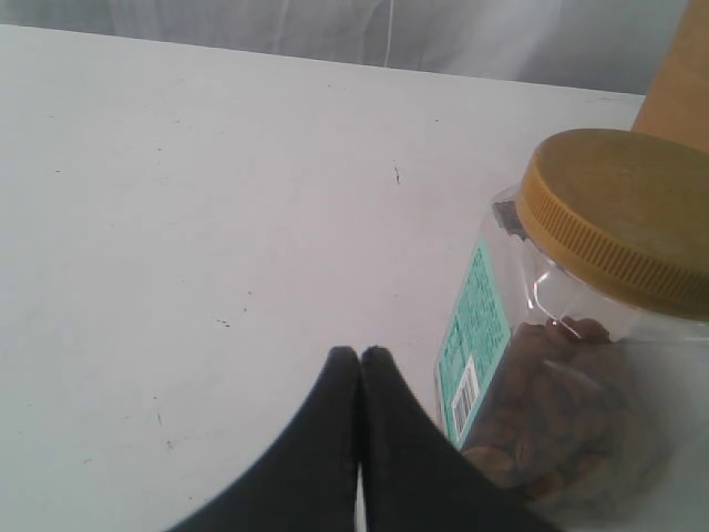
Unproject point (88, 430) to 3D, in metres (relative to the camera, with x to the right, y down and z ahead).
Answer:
(-0.126, 0.090, 0.263)

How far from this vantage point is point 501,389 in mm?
212

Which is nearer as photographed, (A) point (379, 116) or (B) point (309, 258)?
(B) point (309, 258)

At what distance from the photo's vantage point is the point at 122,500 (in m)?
0.239

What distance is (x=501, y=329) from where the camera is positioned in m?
0.205

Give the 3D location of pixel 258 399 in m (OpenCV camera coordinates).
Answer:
(-0.050, 0.083, 0.286)

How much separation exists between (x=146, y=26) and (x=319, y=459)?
31.16 inches

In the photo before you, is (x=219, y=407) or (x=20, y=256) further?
(x=20, y=256)

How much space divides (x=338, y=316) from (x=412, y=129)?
28.7 centimetres

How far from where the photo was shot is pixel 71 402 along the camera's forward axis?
0.272 meters

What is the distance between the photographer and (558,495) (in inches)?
9.18

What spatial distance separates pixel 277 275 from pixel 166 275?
70mm

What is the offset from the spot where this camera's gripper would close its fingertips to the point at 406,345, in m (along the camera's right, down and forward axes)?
(0.030, 0.031, 0.210)

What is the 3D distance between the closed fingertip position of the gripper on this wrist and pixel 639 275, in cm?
9.8

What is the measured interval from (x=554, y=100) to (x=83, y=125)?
0.530m

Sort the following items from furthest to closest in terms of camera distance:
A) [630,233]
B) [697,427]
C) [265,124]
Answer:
[265,124] > [697,427] > [630,233]

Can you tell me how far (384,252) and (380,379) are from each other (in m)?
0.300

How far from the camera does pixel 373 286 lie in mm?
367

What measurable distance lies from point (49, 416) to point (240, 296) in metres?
0.119

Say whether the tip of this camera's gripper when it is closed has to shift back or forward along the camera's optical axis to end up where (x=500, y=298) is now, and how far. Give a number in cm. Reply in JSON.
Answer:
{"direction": "forward", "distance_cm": 8.9}

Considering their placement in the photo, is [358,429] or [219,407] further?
[219,407]

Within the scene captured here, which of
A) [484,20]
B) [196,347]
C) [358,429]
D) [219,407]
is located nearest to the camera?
[358,429]

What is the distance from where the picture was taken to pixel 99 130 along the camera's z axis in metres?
0.480

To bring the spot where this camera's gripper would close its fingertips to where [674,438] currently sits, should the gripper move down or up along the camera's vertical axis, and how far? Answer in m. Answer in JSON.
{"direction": "down", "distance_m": 0.041}

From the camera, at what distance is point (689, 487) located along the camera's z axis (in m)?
0.233

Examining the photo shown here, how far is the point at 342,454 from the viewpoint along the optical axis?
0.076 metres

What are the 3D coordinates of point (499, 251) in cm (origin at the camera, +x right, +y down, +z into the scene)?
(5.9, 0.4, 22.0)
